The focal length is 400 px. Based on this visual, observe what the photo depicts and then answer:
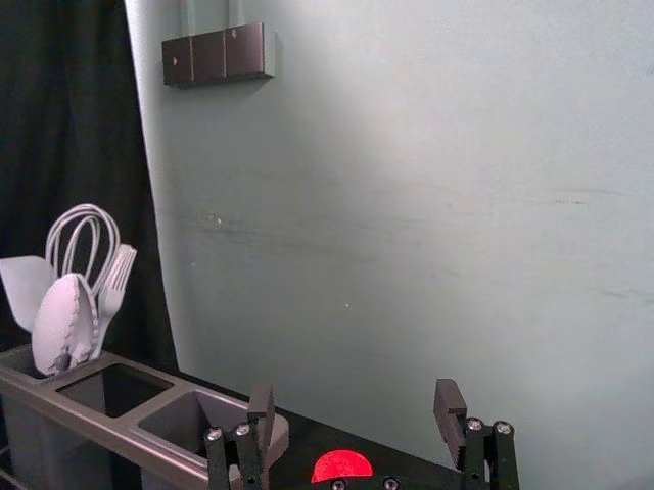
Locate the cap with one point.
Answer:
(342, 467)

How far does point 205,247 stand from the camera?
0.94 meters

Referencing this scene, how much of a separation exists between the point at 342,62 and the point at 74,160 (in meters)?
0.60

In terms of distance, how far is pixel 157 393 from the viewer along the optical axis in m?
0.28

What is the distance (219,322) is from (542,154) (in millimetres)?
751

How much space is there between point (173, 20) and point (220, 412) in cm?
87.7

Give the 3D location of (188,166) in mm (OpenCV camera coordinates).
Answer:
(-314, -181, 917)

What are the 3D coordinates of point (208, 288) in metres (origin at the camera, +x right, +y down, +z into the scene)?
(-0.278, 0.101, 0.953)

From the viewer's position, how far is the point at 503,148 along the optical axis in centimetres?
61.3

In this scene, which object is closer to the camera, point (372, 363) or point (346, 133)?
point (346, 133)

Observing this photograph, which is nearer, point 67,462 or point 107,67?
point 67,462

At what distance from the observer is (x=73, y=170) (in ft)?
2.77

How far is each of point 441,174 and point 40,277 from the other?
56.1cm

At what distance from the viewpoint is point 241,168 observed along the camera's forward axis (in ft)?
2.78

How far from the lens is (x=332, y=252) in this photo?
2.561ft

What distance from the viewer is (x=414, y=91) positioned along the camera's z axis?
0.66 meters

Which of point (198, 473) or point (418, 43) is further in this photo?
point (418, 43)

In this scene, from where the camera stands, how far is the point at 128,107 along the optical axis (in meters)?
0.86
